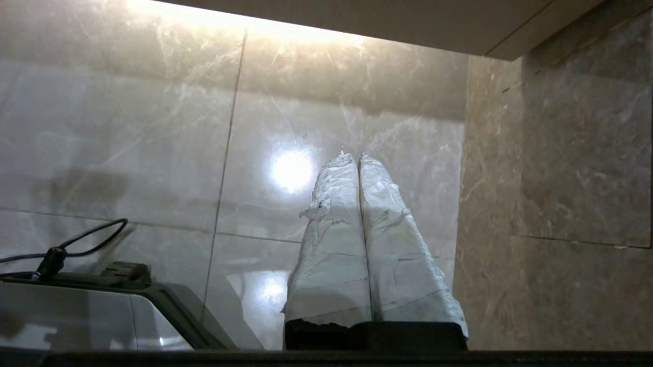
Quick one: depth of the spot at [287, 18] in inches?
The spot at [287, 18] sits about 23.4 in away.
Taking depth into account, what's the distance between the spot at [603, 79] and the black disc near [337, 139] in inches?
No black disc in view, so I can't say.
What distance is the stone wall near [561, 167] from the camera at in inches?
That's 20.3 in.
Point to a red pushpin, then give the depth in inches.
There isn't a red pushpin in this view.
